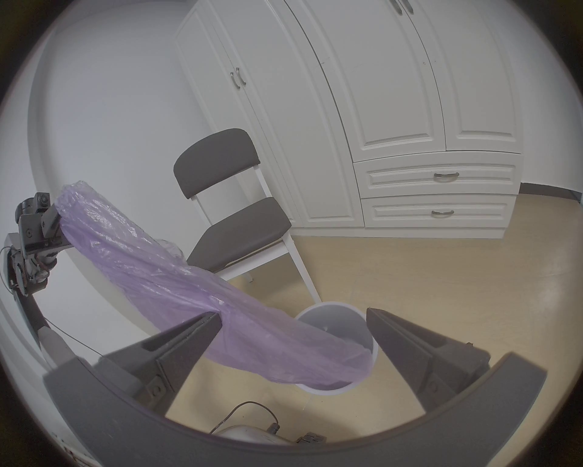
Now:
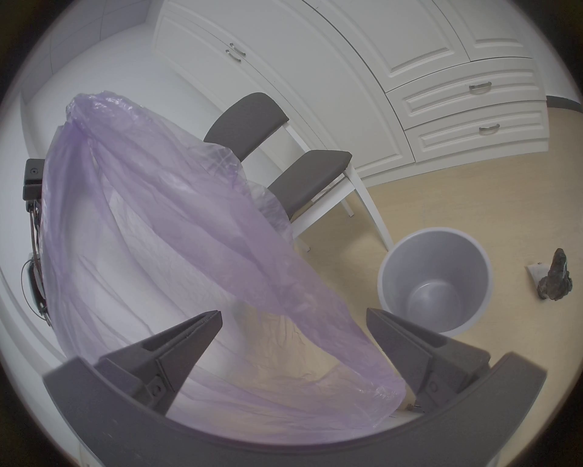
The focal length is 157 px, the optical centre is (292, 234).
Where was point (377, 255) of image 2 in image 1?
[306, 304]
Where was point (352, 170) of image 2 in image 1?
[288, 236]
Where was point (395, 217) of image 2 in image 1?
[332, 272]
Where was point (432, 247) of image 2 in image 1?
[341, 316]
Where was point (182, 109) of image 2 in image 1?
[174, 111]
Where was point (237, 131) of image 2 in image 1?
[210, 160]
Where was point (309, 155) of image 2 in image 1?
[266, 203]
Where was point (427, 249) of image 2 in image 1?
[337, 316]
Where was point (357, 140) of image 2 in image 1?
[318, 195]
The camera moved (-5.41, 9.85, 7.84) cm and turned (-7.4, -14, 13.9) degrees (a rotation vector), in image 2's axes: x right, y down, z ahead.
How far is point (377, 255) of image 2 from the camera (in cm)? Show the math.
Same point in image 1: (306, 304)
Lens distortion: too large to triangulate
Depth: about 59.4 cm
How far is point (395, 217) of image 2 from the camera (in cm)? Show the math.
Same point in image 1: (332, 272)
Lens distortion: too large to triangulate
Depth: about 63.9 cm
